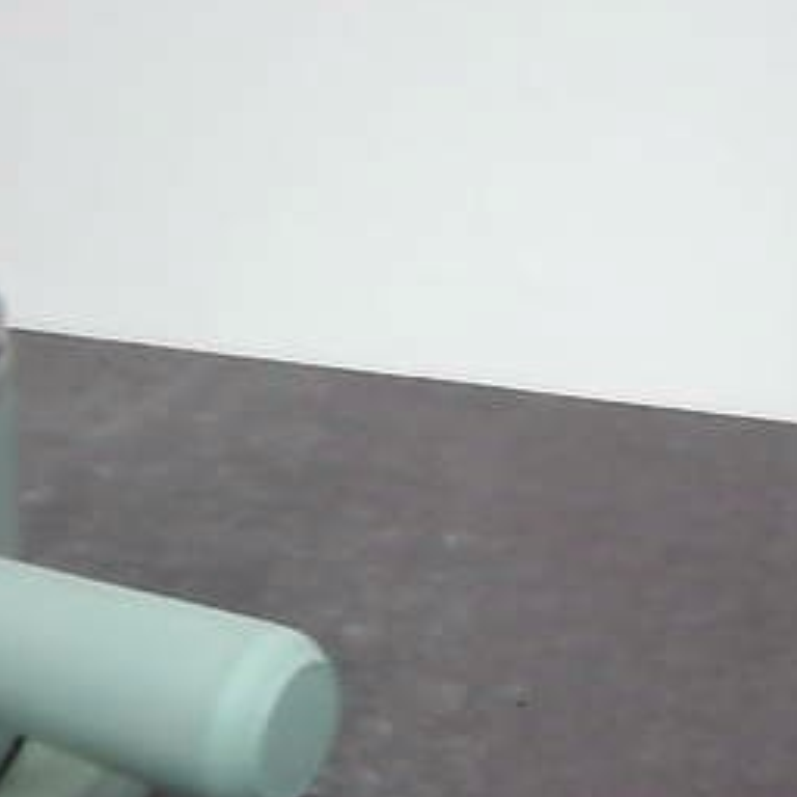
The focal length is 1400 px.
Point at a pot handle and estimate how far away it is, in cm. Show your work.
Location: (210, 702)
Endpoints: (61, 745), (114, 585)
Span in the image = sqrt((114 - 61)^2 + (745 - 585)^2) = 169 px
Physical span ≈ 2.8 cm
Depth = focal length * physical span / span in the image = 1400 * 2.8 / 169 = 23.2 cm
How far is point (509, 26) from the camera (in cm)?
68.5
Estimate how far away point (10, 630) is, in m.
0.233
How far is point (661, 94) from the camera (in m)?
0.691
